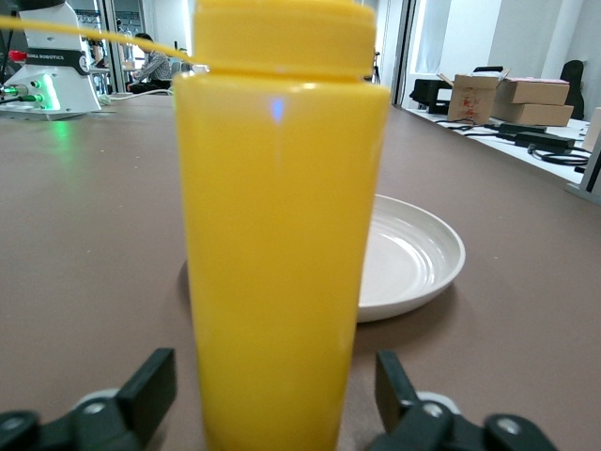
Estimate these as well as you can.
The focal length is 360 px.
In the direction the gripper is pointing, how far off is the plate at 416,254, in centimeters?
11.6 centimeters
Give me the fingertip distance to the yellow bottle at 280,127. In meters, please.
0.120 meters
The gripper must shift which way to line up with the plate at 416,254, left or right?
right
